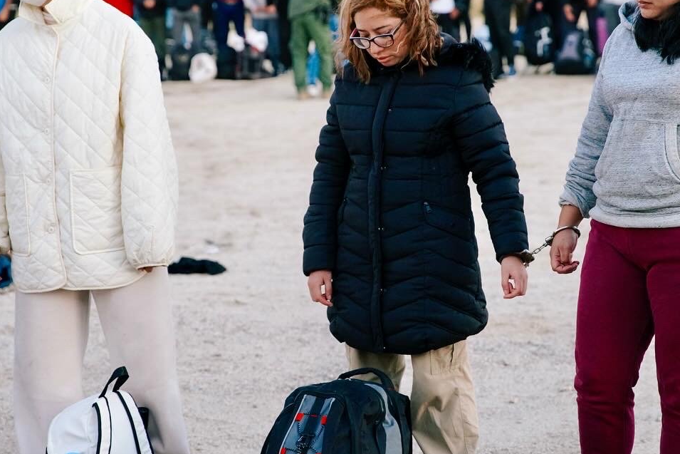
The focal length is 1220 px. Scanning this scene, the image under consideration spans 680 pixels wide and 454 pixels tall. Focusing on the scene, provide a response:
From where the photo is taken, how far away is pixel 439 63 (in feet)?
13.3

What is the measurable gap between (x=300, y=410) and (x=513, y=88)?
13307 millimetres

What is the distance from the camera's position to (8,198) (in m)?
4.32

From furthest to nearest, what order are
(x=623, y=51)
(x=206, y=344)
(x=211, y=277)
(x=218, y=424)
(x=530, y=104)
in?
(x=530, y=104), (x=211, y=277), (x=206, y=344), (x=218, y=424), (x=623, y=51)

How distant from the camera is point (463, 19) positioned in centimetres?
1821

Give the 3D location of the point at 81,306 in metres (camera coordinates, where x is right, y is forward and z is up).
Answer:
(-0.93, 4.44, -0.29)

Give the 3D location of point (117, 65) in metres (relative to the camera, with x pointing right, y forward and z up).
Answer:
(-0.77, 4.23, 0.55)

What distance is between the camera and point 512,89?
16712 millimetres

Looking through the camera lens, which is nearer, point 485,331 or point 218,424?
point 218,424

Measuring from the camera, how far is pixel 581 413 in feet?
13.1

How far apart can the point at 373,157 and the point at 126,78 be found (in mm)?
908

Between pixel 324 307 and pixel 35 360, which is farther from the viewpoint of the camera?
pixel 324 307

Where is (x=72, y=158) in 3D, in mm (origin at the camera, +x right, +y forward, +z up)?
(-920, 4226, 235)

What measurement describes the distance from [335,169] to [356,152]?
0.50ft

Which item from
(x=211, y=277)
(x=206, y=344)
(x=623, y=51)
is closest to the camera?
(x=623, y=51)

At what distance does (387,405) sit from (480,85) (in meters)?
1.10

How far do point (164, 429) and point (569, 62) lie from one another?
14015 millimetres

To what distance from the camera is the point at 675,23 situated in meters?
3.60

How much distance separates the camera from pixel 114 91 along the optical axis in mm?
4227

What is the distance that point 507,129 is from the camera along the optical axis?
1371 cm

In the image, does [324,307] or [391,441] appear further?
[324,307]

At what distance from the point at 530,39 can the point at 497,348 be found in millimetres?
11771

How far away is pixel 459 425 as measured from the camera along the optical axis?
4172 millimetres
